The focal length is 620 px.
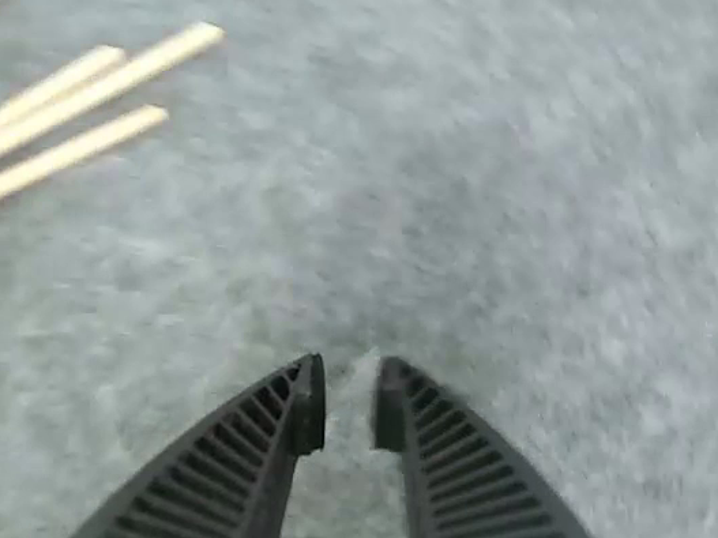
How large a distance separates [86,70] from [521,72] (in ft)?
0.501

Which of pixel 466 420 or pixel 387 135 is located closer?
pixel 466 420

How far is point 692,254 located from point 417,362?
4.18 inches

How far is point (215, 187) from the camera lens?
199 mm

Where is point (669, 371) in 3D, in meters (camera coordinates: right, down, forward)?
(0.099, 0.033, 0.200)

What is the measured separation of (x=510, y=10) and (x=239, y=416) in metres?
0.198

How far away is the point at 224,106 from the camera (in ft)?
0.685

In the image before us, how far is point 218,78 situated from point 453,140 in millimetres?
84

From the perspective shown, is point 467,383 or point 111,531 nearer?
point 111,531

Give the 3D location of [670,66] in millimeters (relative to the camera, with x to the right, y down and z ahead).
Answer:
(120, -78, 241)

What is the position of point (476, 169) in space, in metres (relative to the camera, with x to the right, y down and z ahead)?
(0.041, -0.034, 0.214)

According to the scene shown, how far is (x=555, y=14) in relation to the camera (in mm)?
243

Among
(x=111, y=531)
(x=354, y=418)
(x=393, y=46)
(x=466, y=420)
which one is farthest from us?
(x=393, y=46)

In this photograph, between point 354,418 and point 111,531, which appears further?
point 354,418

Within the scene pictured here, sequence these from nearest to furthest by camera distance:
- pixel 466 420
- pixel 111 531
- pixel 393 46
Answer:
pixel 111 531 → pixel 466 420 → pixel 393 46

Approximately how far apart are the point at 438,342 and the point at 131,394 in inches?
3.61

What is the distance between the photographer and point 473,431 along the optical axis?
10.9 cm

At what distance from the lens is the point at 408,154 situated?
0.698 feet

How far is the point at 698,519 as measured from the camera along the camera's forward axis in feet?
0.605

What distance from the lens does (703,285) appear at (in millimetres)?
212

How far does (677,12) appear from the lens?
25.1 centimetres

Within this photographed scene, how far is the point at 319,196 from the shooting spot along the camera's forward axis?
0.665 feet

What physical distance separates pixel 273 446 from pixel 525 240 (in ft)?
0.431
